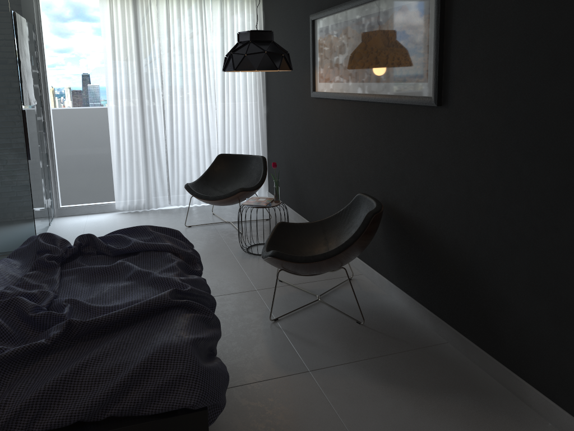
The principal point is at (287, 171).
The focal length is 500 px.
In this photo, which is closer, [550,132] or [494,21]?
[550,132]

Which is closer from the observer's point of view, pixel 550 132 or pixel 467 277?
pixel 550 132

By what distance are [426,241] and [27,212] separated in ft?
11.4

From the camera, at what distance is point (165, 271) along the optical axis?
2.49 meters

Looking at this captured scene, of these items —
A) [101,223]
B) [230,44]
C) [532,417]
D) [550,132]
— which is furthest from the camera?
[230,44]

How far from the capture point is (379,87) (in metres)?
3.39

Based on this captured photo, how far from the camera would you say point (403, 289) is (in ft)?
10.8

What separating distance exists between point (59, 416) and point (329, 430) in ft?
3.63

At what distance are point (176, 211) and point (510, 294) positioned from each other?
419cm

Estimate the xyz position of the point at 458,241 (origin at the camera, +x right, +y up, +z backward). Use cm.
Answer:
(93, -38, -270)

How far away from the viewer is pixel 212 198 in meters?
4.87

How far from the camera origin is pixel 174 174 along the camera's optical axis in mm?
5901

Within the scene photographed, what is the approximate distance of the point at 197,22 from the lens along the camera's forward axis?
5677 millimetres

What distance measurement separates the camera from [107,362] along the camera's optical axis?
1.80 meters

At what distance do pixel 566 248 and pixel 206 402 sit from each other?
154 centimetres

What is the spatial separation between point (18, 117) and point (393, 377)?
3.68m

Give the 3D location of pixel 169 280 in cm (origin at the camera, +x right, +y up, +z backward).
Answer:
(-55, -51, -232)

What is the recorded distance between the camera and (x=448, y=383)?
96.6 inches

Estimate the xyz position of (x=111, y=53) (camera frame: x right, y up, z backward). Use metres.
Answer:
(-1.95, 1.31, -5.50)

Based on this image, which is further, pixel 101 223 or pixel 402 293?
pixel 101 223

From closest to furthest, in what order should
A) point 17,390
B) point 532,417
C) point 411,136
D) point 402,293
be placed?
point 17,390 < point 532,417 < point 411,136 < point 402,293

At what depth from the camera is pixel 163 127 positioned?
5766mm

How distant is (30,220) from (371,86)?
3.22 metres
